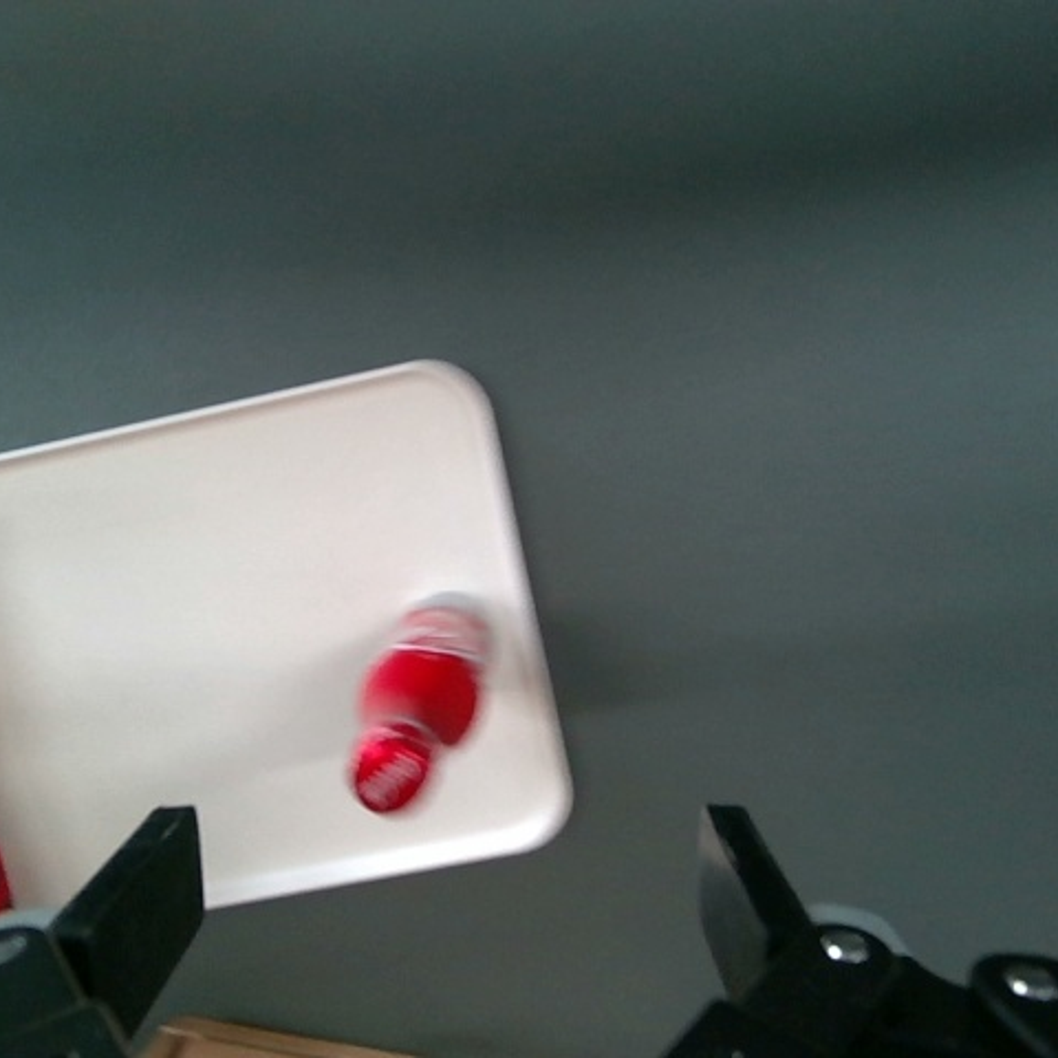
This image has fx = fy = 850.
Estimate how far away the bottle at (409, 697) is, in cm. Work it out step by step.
Physical span ≈ 4.5 cm
Edge pixels: (368, 670), (464, 733)
Span in pixels = √((464 − 368)² + (733 − 670)²) = 115 px
Depth = focal length × physical span / span in pixels = 850 × 4.5 / 115 = 33.3 cm
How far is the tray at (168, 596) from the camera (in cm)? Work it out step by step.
Physical span ≈ 26.1 cm
Edge pixels: (143, 424), (248, 900)
Span in pixels = √((248 − 143)² + (900 − 424)²) = 487 px
Depth = focal length × physical span / span in pixels = 850 × 26.1 / 487 = 45.6 cm
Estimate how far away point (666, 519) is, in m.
0.432
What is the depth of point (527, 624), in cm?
43.9
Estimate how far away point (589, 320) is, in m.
0.423
